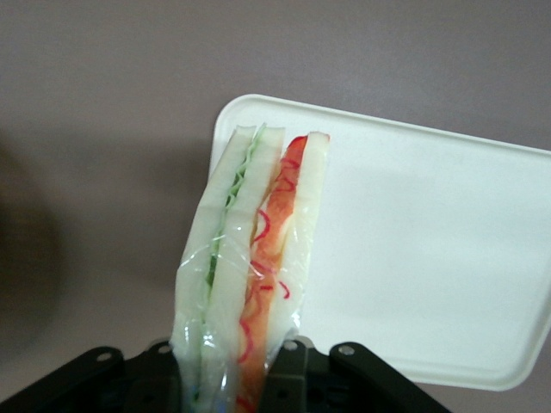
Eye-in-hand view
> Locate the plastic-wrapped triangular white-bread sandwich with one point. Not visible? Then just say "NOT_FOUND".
(250, 267)
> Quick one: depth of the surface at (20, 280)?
That's 13.1 inches.
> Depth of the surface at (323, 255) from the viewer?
Depth: 13.3 inches.
